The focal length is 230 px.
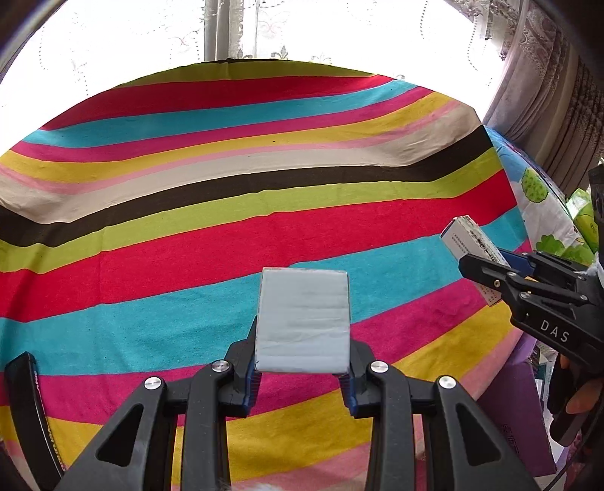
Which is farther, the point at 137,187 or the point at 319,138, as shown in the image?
the point at 319,138

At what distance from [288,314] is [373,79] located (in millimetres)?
599

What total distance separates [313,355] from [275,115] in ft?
1.487

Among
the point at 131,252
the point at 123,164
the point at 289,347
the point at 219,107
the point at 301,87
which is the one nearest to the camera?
the point at 289,347

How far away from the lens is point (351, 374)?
0.073 m

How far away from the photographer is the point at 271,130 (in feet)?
1.232

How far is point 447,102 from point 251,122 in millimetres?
390

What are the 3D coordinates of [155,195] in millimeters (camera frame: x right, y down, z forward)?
(-180, -82, 247)

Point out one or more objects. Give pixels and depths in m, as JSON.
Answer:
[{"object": "plain grey box", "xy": [302, 321], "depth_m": 0.079}]

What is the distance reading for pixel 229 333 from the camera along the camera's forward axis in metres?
0.158

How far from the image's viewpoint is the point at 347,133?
380mm

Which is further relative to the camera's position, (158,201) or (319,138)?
(319,138)

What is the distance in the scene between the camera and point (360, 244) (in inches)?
8.83

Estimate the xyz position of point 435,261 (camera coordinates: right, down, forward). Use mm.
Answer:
(151, 2, 221)

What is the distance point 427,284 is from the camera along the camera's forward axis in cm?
20.2

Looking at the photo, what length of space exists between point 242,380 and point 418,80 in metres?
0.721

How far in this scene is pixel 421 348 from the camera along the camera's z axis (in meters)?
0.162

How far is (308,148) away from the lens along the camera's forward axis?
0.346 meters
